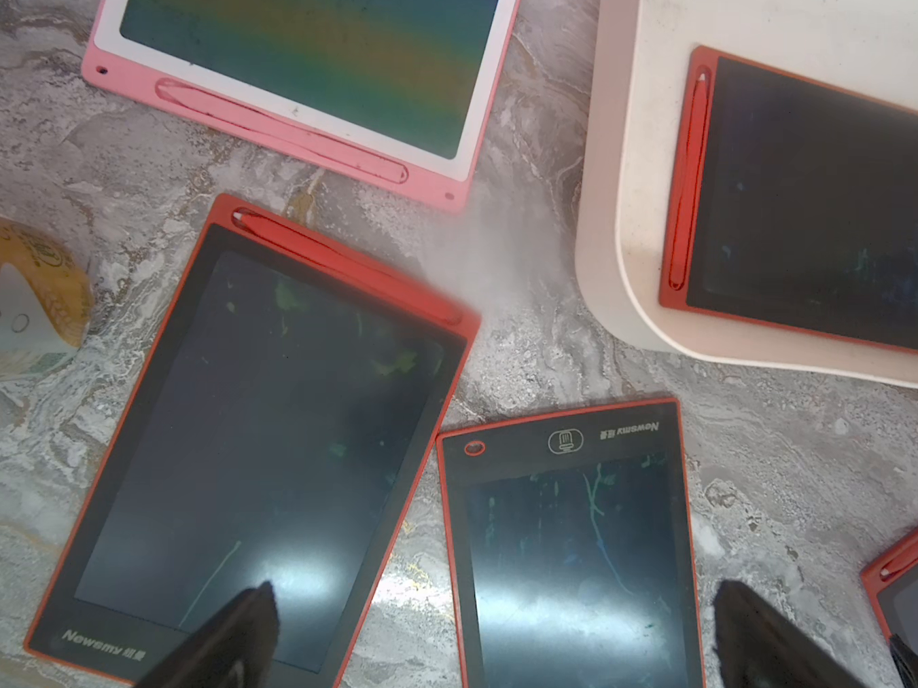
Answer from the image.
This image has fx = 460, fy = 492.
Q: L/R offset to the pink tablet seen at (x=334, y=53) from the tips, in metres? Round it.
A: left 0.08
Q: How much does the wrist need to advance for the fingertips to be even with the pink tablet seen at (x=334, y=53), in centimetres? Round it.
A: 21
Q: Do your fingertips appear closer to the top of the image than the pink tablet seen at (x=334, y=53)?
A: no
